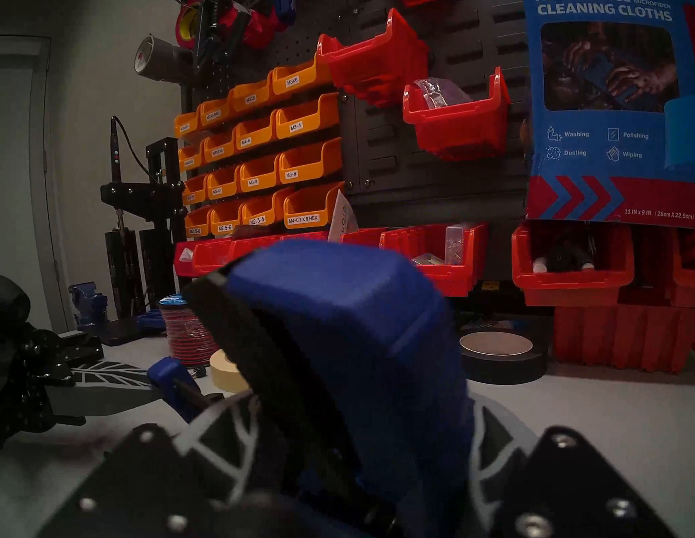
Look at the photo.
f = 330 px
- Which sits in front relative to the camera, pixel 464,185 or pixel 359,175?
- Looking at pixel 464,185 and pixel 359,175, what sits nearer the lens is pixel 464,185.
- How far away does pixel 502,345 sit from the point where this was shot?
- Pixel 502,345 sits 34.5 centimetres from the camera.
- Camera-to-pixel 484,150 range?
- Judging by eye, pixel 484,150 is 38.6 centimetres from the camera.
